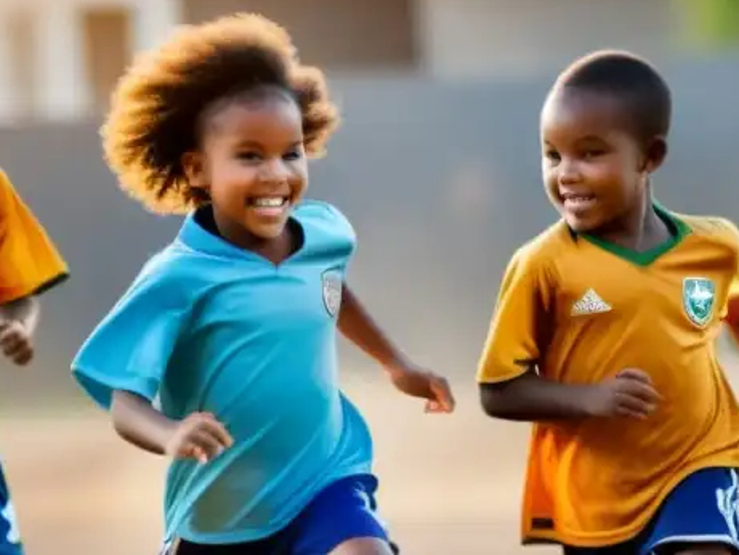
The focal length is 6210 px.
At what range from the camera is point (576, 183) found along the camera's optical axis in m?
11.8

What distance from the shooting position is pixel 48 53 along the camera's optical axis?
79.9 meters

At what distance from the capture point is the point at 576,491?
1199cm

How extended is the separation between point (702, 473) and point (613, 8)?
203 feet

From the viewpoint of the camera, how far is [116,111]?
11917mm

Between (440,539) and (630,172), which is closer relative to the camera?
(630,172)

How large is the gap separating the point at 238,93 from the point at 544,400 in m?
0.84

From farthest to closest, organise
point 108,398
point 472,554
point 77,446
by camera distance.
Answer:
point 77,446, point 472,554, point 108,398

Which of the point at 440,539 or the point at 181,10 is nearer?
the point at 440,539

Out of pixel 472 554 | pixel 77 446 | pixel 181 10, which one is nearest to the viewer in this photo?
pixel 472 554

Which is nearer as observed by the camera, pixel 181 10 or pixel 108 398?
pixel 108 398

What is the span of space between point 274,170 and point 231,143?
128 mm

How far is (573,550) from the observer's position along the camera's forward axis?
1215 centimetres

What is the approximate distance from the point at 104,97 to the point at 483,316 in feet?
87.8

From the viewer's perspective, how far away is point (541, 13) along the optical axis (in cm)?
7320

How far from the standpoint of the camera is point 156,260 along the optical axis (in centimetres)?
1124

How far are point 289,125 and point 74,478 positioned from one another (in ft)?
72.1

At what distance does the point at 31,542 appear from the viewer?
2677 centimetres

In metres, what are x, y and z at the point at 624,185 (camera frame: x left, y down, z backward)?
(-0.48, -0.17, -11.78)

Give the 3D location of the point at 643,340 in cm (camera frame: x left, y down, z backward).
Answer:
(-52, 12, -1182)

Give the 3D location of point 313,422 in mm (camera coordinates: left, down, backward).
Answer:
(102, 264, -11301)

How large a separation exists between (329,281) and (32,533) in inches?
633

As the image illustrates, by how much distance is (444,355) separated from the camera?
4760cm
